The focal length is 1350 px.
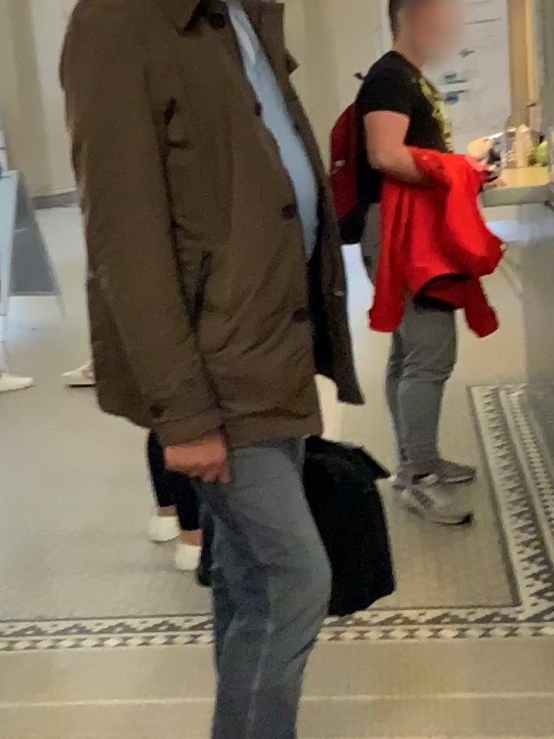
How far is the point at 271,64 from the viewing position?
228 cm

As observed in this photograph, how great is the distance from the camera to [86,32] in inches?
82.3

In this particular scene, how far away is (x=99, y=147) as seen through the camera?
2.10 meters

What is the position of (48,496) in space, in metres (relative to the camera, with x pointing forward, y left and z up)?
(4.83, 0.82, -0.46)

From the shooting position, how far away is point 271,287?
220 centimetres

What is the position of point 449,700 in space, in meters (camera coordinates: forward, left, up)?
(3.11, -0.38, -0.74)

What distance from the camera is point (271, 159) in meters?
2.20

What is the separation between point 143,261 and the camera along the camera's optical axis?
213 centimetres

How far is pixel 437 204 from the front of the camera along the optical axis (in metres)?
4.22

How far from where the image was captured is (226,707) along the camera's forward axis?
2276 mm

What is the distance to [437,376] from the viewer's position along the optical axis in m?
4.38
